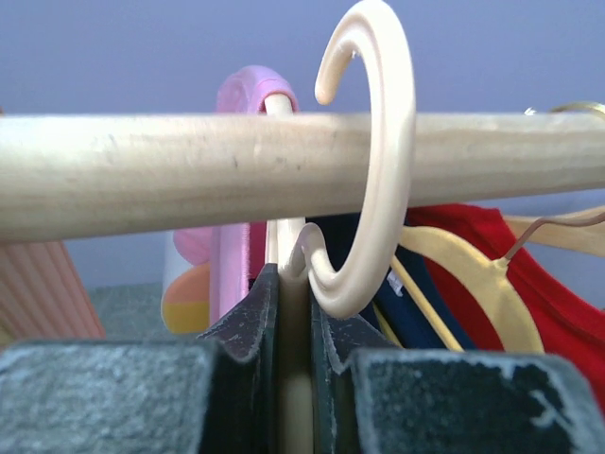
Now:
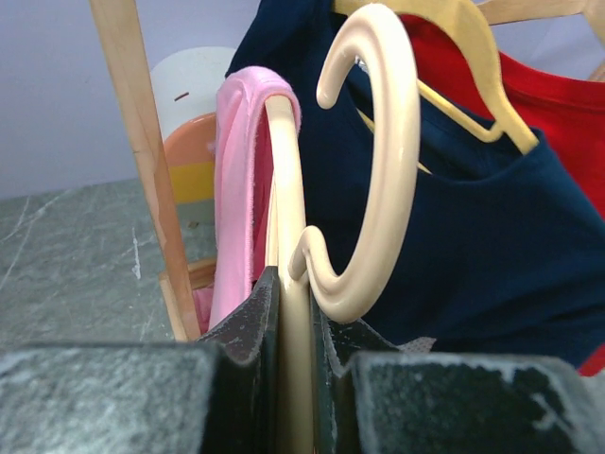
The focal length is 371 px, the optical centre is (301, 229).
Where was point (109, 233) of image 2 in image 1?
hidden
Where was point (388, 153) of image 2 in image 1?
moved
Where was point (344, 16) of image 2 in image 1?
hidden
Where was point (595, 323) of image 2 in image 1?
out of view
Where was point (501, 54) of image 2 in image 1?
[552, 280]
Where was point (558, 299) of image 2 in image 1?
out of view
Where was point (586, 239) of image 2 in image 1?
out of view
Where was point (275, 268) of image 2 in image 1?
moved
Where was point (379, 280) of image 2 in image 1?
moved
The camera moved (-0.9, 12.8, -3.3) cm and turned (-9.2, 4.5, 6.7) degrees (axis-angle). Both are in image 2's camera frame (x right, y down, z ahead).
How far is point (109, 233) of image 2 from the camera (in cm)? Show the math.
In image 1: hidden, so can't triangulate
Depth ~ 64.4 cm
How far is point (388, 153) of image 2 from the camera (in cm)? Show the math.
In image 1: it moved, so can't triangulate
Depth ~ 5.9 cm
